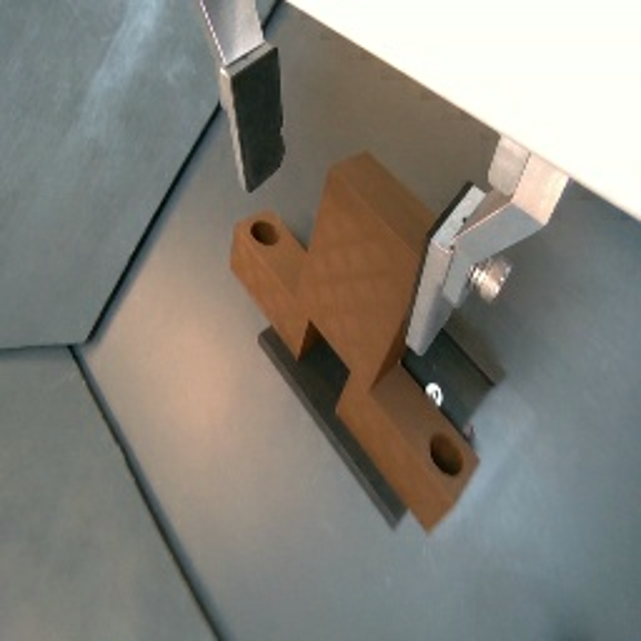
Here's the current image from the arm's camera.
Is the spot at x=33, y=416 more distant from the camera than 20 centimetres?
yes
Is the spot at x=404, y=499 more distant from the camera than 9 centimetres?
yes
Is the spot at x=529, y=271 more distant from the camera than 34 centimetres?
no
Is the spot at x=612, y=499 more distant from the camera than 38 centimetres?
no
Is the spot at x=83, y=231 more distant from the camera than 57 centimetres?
no
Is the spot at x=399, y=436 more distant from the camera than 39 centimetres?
no
